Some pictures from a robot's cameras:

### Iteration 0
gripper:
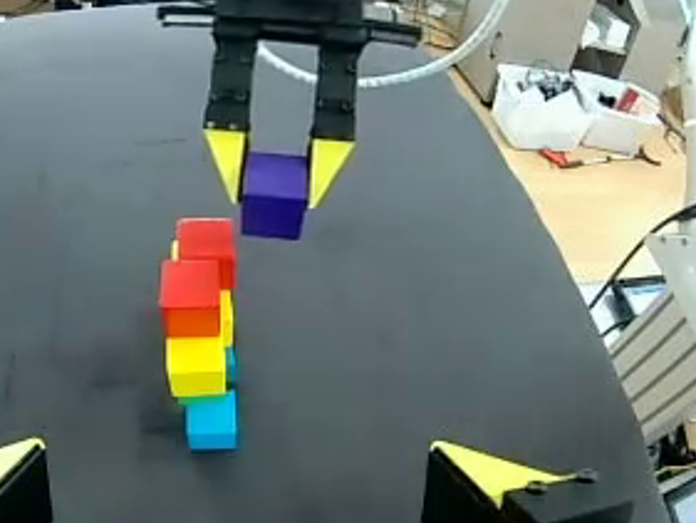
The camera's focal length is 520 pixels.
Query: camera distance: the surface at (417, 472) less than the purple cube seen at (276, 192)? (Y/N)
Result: N
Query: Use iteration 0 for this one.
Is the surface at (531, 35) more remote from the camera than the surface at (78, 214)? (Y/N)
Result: Y

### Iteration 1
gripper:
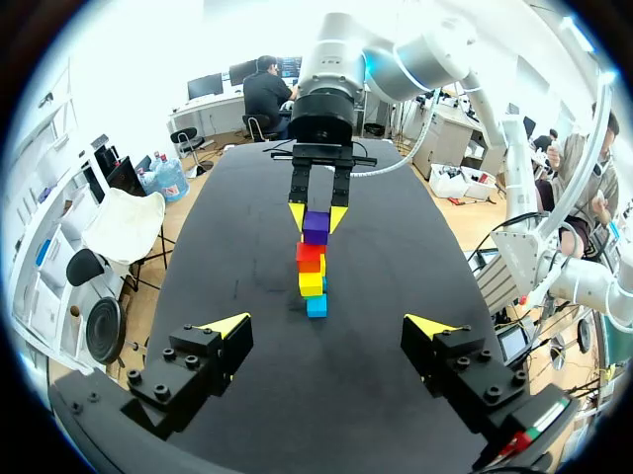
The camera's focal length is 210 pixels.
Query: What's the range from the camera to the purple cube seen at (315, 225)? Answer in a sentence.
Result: The camera is separated from the purple cube seen at (315, 225) by 9.8 in.
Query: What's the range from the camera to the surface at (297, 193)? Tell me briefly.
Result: The surface at (297, 193) sits 10.1 in from the camera.
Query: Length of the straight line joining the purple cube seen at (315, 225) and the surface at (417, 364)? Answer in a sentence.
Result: The 3D distance between the purple cube seen at (315, 225) and the surface at (417, 364) comes to 7.8 in.
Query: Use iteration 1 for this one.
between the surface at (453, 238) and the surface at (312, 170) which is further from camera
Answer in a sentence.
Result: Comparing the surface at (312, 170) and the surface at (453, 238), the more distant object is the surface at (312, 170).
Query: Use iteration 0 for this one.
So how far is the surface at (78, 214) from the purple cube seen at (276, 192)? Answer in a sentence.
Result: The purple cube seen at (276, 192) lies at a distance from the surface at (78, 214) of about 10.7 in.
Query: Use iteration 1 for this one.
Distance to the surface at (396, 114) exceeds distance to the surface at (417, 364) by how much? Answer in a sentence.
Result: From the viewpoint, the surface at (396, 114) is farther than the surface at (417, 364) by approximately 91.5 in.
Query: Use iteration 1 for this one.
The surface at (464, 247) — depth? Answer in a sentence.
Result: From the lens, the surface at (464, 247) is about 56.5 in away.
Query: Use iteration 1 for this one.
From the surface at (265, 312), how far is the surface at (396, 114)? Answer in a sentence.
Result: The Euclidean distance from the surface at (265, 312) to the surface at (396, 114) measures 118.7 in.
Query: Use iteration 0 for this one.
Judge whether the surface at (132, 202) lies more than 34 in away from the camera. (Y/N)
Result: N
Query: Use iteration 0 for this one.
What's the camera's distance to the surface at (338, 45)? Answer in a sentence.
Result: From where the picture was taken, the surface at (338, 45) is about 9.8 in away.
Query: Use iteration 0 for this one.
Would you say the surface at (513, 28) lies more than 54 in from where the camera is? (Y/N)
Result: Y
